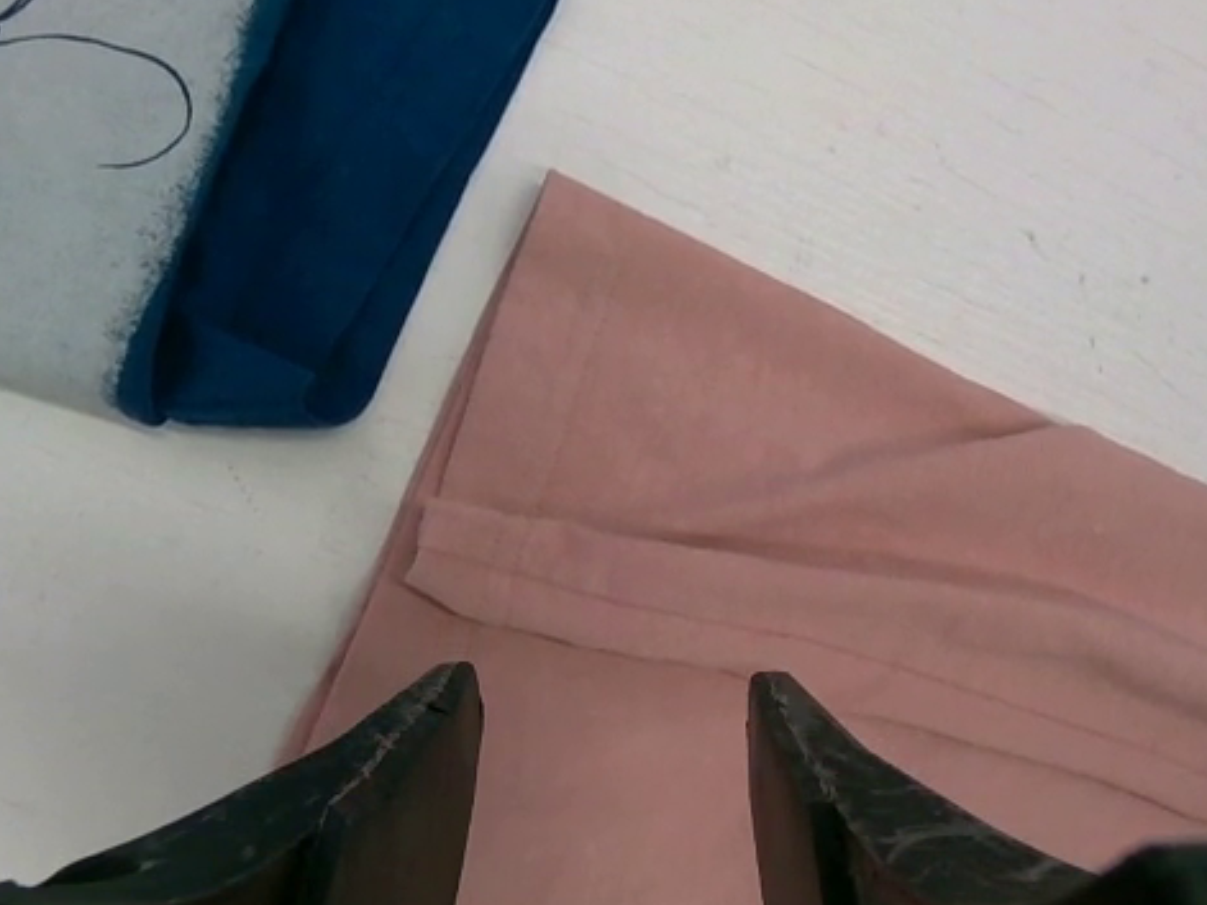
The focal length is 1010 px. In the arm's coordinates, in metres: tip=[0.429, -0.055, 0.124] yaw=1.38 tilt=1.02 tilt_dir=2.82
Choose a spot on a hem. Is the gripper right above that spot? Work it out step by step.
Hem: at (690, 570)
Spot straight below the gripper: (538, 696)
Offset right in the picture ≈ 0.039 m
Offset up in the picture ≈ 0.033 m
Picture right, in the arm's axes = (cos(yaw), sin(yaw)) = (cos(1.38), sin(1.38)) = (0.190, 0.982)
Picture up, in the arm's axes = (-sin(yaw), cos(yaw)) = (-0.982, 0.190)
Move = offset right × picture right + offset up × picture up = 0.039 × (0.190, 0.982) + 0.033 × (-0.982, 0.190) = (-0.025, 0.045) m
Target = tip + move = (0.429, -0.055) + (-0.025, 0.045) = (0.404, -0.010) m
Length of the move = √((-0.025)² + 0.045²) = 0.051 m
Lined up (within 0.02 m)? 0.051 ≥ 0.02, so no
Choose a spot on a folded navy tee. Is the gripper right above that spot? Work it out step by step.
Folded navy tee: at (334, 183)
Spot straight below the gripper: (538, 696)
Offset right in the picture ≈ -0.054 m
Offset up in the picture ≈ 0.127 m
Picture right, in the arm's axes = (cos(yaw), sin(yaw)) = (cos(1.38), sin(1.38)) = (0.190, 0.982)
Picture up, in the arm's axes = (-sin(yaw), cos(yaw)) = (-0.982, 0.190)
Move = offset right × picture right + offset up × picture up = -0.054 × (0.190, 0.982) + 0.127 × (-0.982, 0.190) = (-0.135, -0.029) m
Target = tip + move = (0.429, -0.055) + (-0.135, -0.029) = (0.294, -0.084) m
Length of the move = √((-0.135)² + (-0.029)²) = 0.138 m
Lined up (within 0.02 m)? 0.138 ≥ 0.02, so no
